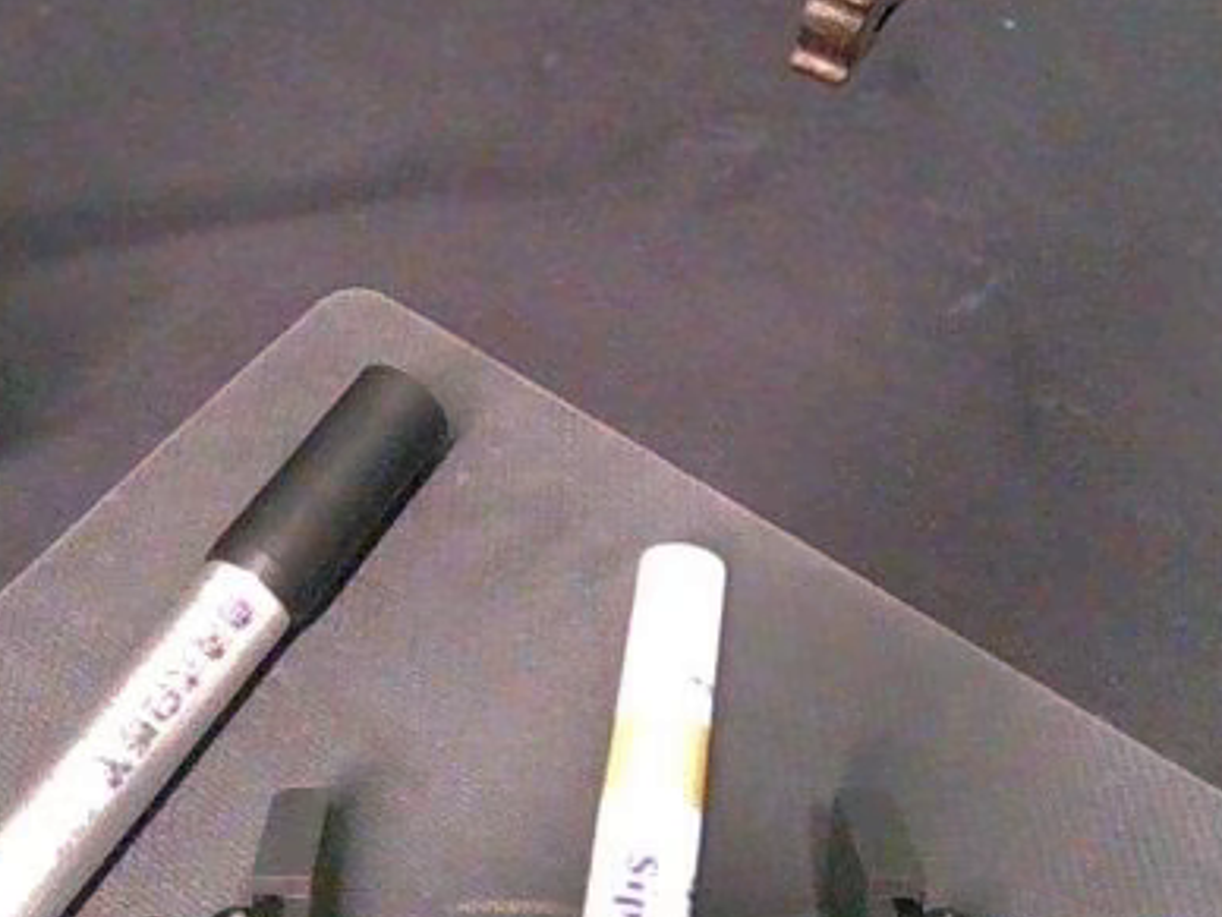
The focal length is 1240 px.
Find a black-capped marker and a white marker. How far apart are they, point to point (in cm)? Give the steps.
Black-capped marker: pixel (127, 748), depth ≈ 18.1 cm
White marker: pixel (637, 786), depth ≈ 17.9 cm
Offset in the image plane ≈ 7.5 cm
Depth offset = 18.1 − 17.9 = 0.2 cm
Distance = √(offset in the image plane² + depth offset²) = √(7.5² + 0.2²) = 7.5 cm
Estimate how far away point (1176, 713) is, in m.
0.202
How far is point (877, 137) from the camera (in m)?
0.279
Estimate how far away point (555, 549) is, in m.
0.218
